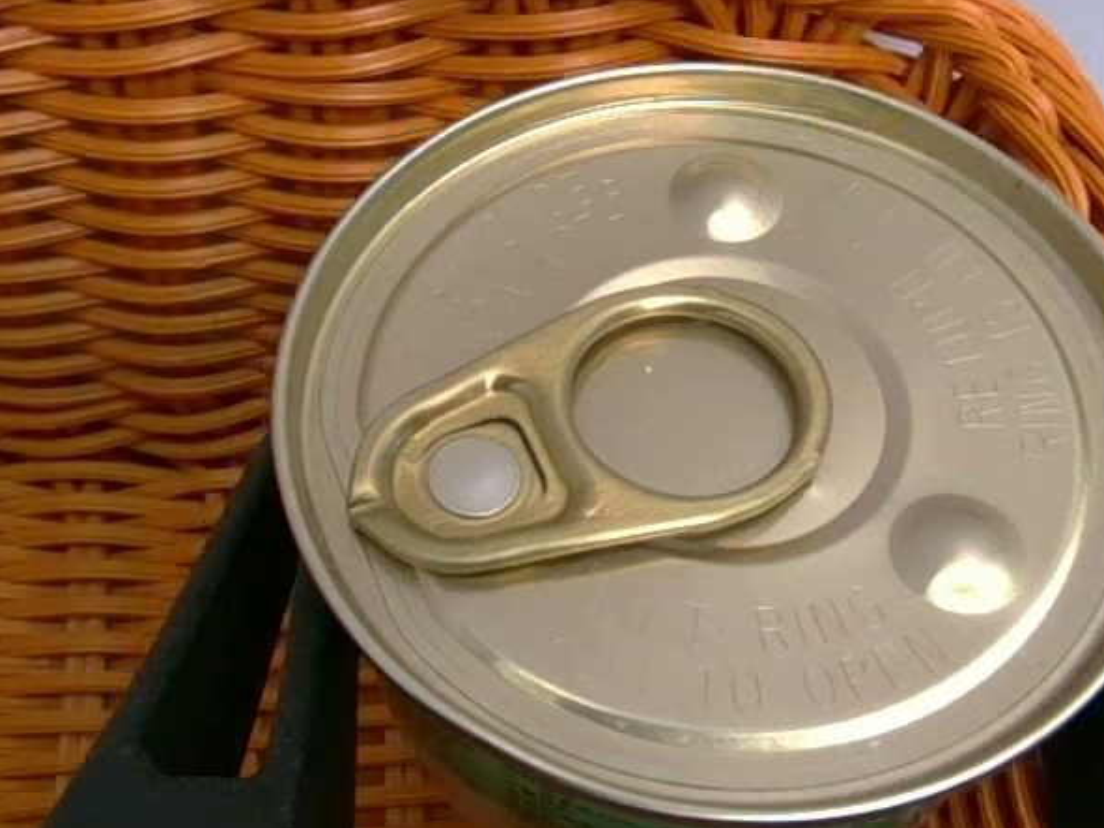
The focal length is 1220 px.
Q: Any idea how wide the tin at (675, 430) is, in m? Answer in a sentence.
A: The estimated width of the tin at (675, 430) is 0.069 metres.
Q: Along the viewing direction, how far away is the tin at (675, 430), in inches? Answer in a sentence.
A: From where the picture was taken, the tin at (675, 430) is about 3.8 inches away.
